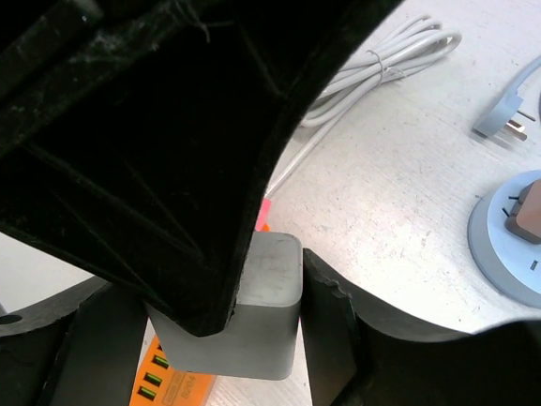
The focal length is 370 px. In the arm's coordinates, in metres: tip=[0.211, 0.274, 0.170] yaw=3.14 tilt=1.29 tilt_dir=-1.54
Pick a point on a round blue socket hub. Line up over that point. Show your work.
Round blue socket hub: at (508, 261)
Where the gripper would land: (225, 256)
Offset right in the image ≈ 0.182 m
Offset up in the image ≈ 0.028 m
Image right, in the arm's axes = (cos(yaw), sin(yaw)) = (cos(3.14), sin(3.14)) = (-1.000, 0.002)
Image up, in the arm's axes = (-sin(yaw), cos(yaw)) = (-0.002, -1.000)
Move = offset right * image right + offset up * image up = 0.182 * (-1.000, 0.002) + 0.028 * (-0.002, -1.000) = (-0.182, -0.028) m
New position = tip + move = (0.211, 0.274) + (-0.182, -0.028) = (0.029, 0.246) m
Length of the move = sqrt((-0.182)^2 + (-0.028)^2) = 0.184 m
Lined up before the move (within 0.02 m)? 0.184 >= 0.02, so no
